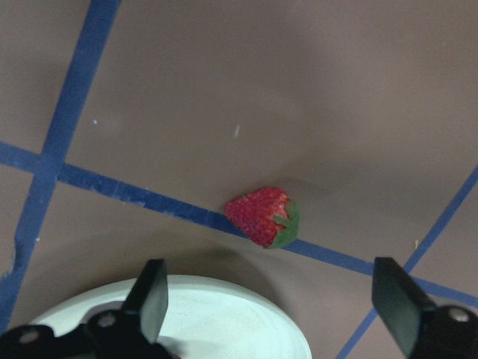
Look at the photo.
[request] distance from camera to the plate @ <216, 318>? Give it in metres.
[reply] About 0.209 metres.
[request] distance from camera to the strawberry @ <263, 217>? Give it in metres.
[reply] About 0.167 metres.
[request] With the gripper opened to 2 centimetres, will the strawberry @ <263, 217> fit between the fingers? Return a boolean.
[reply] False
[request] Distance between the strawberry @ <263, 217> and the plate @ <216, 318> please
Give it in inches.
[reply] About 3.2 inches.
